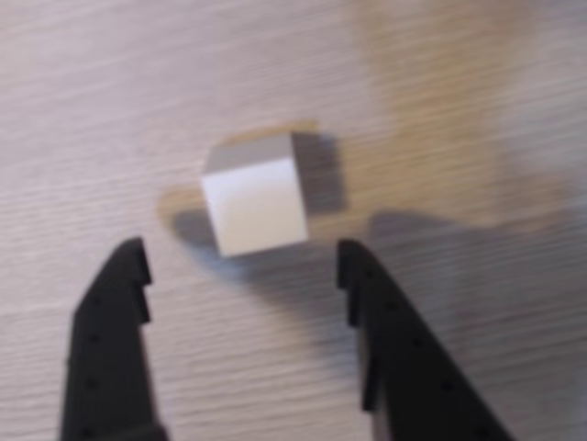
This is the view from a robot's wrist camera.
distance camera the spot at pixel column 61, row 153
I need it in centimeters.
The camera is 12.4 cm from the spot at pixel column 61, row 153.
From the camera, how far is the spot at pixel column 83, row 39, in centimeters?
Looks like 12.0 cm.
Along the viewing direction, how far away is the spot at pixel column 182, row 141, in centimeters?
The spot at pixel column 182, row 141 sits about 12.5 cm away.
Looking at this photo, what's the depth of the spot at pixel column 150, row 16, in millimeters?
It's roughly 119 mm from the lens.
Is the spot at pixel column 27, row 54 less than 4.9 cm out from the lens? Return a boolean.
False
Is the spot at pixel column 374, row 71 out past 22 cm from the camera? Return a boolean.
False
